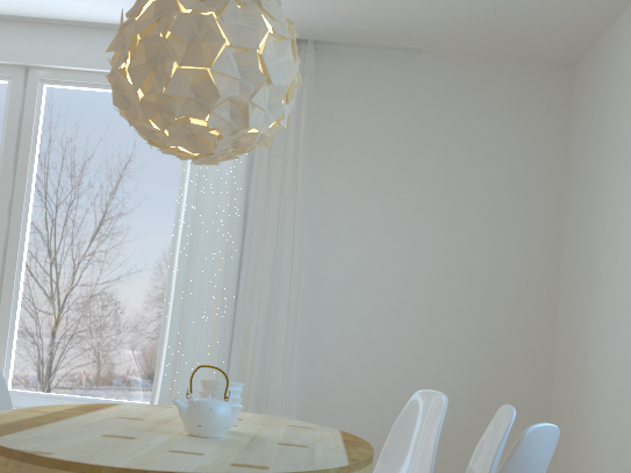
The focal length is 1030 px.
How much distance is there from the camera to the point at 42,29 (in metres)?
5.78

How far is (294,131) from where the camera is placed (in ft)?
18.5

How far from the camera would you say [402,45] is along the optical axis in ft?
18.5

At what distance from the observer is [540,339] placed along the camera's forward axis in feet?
18.3

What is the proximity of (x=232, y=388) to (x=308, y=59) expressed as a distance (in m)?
2.80

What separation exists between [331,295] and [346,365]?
0.39 metres

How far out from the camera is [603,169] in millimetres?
4929

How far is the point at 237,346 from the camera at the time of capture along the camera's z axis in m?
5.50

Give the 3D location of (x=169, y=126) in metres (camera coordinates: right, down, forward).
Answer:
(-0.46, -0.35, 3.21)

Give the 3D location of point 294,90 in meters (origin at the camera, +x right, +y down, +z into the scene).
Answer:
(-0.07, -0.47, 3.30)

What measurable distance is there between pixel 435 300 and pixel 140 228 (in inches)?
66.4

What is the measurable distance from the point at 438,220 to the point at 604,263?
1.13m

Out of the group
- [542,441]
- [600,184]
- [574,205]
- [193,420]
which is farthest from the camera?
[574,205]

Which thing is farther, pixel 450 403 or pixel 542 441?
pixel 450 403

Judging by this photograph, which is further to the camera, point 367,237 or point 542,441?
point 367,237

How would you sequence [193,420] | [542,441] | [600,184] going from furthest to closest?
[600,184]
[193,420]
[542,441]

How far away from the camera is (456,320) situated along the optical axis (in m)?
5.59

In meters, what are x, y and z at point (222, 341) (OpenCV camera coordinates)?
(-0.50, 0.56, 5.47)

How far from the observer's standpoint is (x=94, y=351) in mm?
5674

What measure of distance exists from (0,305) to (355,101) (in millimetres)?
2274

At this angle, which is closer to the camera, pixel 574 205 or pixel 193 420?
pixel 193 420

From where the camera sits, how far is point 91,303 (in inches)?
225

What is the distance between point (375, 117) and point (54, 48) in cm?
185
